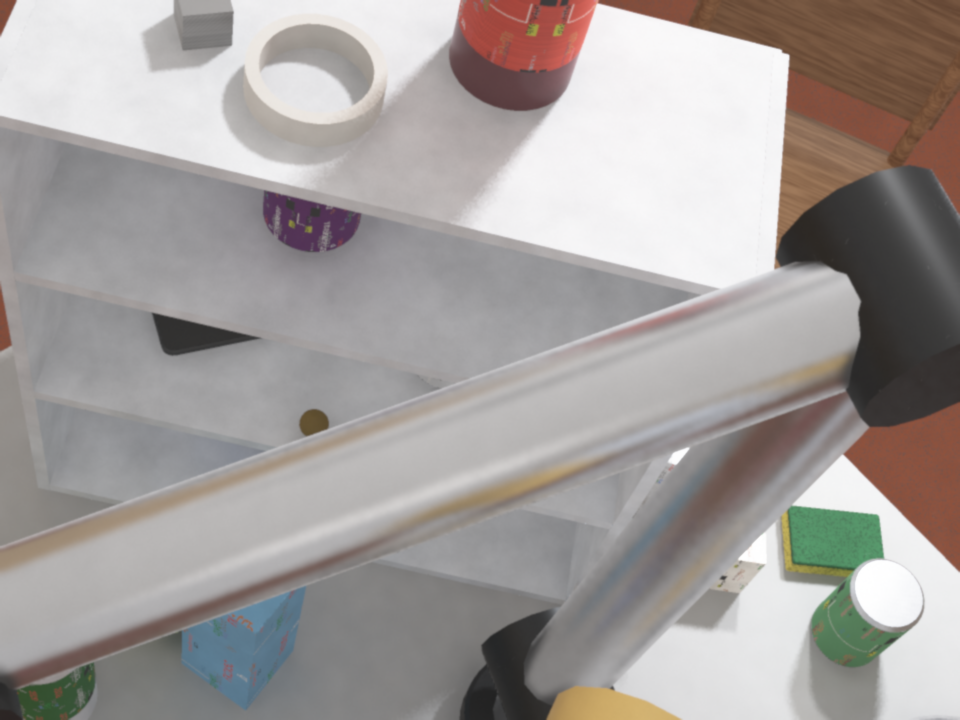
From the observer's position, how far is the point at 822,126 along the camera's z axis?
2.443 m

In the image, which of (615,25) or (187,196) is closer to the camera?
(615,25)

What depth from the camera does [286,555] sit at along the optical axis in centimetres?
75.4

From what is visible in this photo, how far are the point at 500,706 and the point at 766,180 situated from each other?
0.556m

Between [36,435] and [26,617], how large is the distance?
1.992ft

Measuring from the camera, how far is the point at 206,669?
4.364 feet

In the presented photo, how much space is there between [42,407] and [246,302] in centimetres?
28.9

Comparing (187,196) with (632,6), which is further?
(632,6)

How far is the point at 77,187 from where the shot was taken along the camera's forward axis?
1.148 meters

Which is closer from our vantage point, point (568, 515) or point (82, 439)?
point (568, 515)

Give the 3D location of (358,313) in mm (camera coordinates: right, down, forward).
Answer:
(-93, -35, 1136)

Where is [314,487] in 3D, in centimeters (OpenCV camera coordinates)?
(-8.4, 6.5, 75.3)

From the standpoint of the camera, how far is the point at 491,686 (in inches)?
53.87

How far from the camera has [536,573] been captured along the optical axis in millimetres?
1458

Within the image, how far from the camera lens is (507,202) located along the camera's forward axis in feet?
3.218

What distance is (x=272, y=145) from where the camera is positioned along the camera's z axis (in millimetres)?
970

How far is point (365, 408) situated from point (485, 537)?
0.234m
